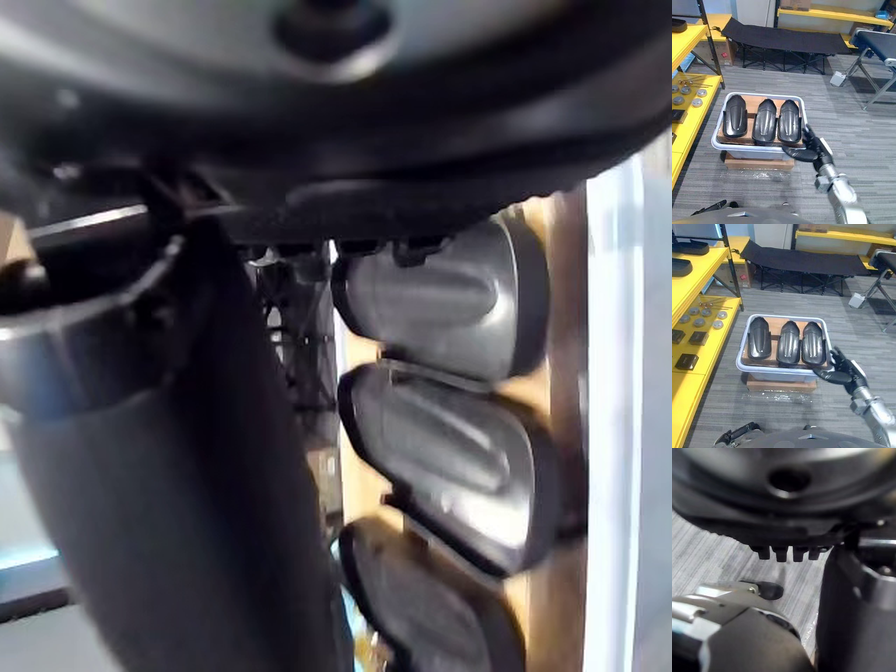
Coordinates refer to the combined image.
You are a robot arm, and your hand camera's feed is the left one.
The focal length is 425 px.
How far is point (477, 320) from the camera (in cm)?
32.3
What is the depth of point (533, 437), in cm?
29.9
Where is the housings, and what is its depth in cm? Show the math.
Location: (440, 448)
Edge pixels: (350, 370), (556, 532)
Apparent size = √((556 − 350)² + (532 − 370)²) = 262 px
Actual size ≈ 23.8 cm
Depth = focal length × actual size / apparent size = 425 × 23.8 / 262 = 38.6 cm
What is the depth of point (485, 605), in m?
0.36
